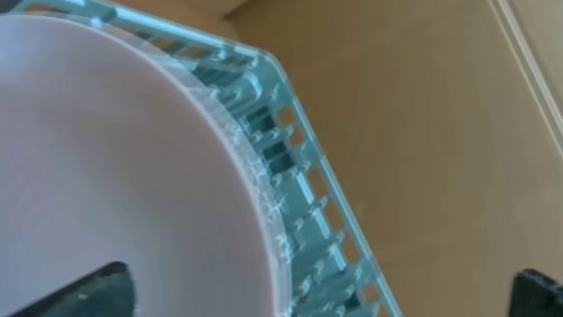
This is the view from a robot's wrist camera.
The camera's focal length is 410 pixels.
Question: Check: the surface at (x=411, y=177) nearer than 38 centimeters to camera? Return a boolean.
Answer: false

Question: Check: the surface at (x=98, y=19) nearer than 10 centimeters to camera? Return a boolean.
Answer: false

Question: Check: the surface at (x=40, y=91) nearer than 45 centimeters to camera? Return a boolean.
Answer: true

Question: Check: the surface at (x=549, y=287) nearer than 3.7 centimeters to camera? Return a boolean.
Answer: false

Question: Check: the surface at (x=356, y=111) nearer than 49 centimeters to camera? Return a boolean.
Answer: false

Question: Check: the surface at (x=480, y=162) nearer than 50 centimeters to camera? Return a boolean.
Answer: false

